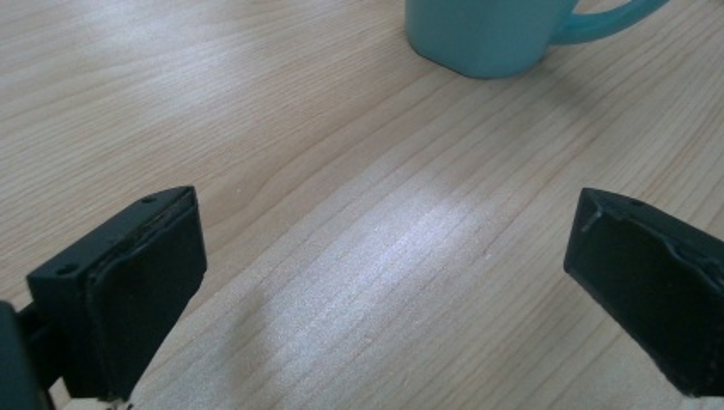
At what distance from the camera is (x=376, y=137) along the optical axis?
6.10 inches

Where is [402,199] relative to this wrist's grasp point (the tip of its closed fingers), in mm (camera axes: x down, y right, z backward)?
(-4, 5, -28)

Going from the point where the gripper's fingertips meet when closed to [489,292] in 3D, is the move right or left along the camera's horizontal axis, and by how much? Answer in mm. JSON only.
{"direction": "right", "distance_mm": 32}

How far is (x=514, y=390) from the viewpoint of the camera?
0.11 meters

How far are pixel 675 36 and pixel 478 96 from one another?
12.0 centimetres

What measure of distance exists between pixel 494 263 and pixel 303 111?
10.0cm

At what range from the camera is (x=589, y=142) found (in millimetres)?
155

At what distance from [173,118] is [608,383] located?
185 millimetres

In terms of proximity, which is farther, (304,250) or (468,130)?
(468,130)

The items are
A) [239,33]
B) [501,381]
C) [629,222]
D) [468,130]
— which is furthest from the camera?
[239,33]

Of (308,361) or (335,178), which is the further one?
(335,178)

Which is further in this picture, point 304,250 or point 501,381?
point 304,250

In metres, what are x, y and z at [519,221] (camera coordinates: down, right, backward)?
(0.006, 0.058, -0.135)

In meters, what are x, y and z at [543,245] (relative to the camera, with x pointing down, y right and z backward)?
(0.014, 0.064, -0.131)

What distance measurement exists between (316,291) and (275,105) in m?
0.09

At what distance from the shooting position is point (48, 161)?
0.480 feet

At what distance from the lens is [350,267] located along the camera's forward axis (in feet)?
0.41

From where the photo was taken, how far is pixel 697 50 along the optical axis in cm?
18.7

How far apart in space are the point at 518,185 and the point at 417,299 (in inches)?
2.44

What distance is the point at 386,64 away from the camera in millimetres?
179

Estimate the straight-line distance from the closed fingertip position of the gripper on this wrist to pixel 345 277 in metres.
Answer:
0.03

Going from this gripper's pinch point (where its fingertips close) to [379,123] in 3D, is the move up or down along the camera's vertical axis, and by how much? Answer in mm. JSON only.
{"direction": "up", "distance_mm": 37}

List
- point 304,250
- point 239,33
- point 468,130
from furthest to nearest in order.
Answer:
point 239,33
point 468,130
point 304,250

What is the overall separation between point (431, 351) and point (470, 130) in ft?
0.30

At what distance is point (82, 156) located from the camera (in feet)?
0.48

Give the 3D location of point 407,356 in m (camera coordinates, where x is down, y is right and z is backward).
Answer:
(0.045, 0.014, -0.111)

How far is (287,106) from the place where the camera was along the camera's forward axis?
16.3cm
